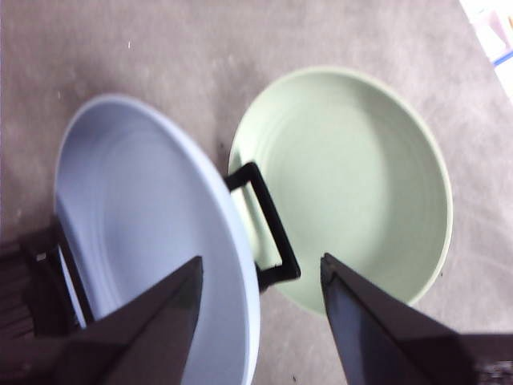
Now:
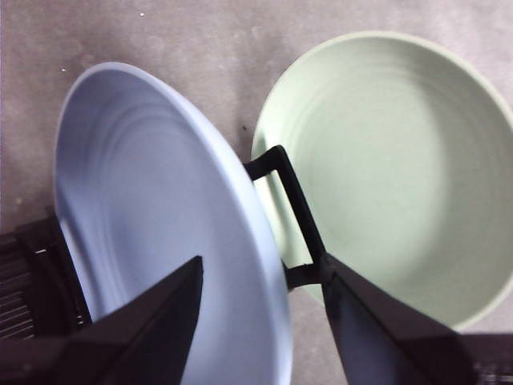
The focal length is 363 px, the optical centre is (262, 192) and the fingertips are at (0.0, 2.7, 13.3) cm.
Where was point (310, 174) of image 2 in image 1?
[279, 186]
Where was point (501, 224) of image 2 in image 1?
[430, 223]
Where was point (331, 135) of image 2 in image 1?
[296, 153]
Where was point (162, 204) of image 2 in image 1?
[153, 211]
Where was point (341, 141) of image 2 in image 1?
[305, 157]
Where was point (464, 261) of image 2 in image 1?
[404, 255]
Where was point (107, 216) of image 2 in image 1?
[102, 224]
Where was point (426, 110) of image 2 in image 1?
[371, 131]
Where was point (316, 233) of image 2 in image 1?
[284, 236]
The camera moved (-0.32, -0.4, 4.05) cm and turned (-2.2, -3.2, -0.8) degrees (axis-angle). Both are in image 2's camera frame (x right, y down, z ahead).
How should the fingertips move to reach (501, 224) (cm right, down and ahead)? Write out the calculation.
Same point in image 1: (430, 223)
Lens distortion: small
Corrected for the turn = (430, 223) rotated by (2.2, 3.2, 0.8) degrees = (454, 212)
Disparity in x = 454 - 501 = -47 px
Pixels from centre = 454 - 262 = 192 px
Depth = (focal length * move right - pixels from centre * move ahead) / disparity = (363 * (-0.32) - 192 * 4.05) / (-47) = (-116.16 - 777.6) / (-47) = -893.76 / (-47) = 19.0 cm
Right of the camera = (x - centre x) * depth / focal length = (501 - 262) * 19.0 / 363 = 12.5 cm
Down from the camera = (y - centre y) * depth / focal length = (224 - 192) * 19.0 / 363 = 1.7 cm
Offset = (right, down, depth) - fingertips = (12.5, 1.7, 19.0) - (0.0, 2.7, 13.3) = (12.5, -1.0, 5.7) cm
Would closing now pinch that exact spot? no
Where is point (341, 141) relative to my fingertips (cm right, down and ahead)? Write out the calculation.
Same point in image 1: (305, 157)
Lens distortion: small
Corrected for the turn = (305, 157) rotated by (2.2, 3.2, 0.8) degrees = (327, 143)
Disparity in x = 327 - 341 = -14 px
Pixels from centre = 327 - 262 = 65 px
Depth = (focal length * move right - pixels from centre * move ahead) / disparity = (363 * (-0.32) - 65 * 4.05) / (-14) = (-116.16 - 263.25) / (-14) = -379.41 / (-14) = 27.1 cm
Right of the camera = (x - centre x) * depth / focal length = (341 - 262) * 27.1 / 363 = 5.9 cm
Down from the camera = (y - centre y) * depth / focal length = (141 - 192) * 27.1 / 363 = -3.8 cm
Offset = (right, down, depth) - fingertips = (5.9, -3.8, 27.1) - (0.0, 2.7, 13.3) = (5.9, -6.5, 13.8) cm
Would closing now pinch that exact spot? no
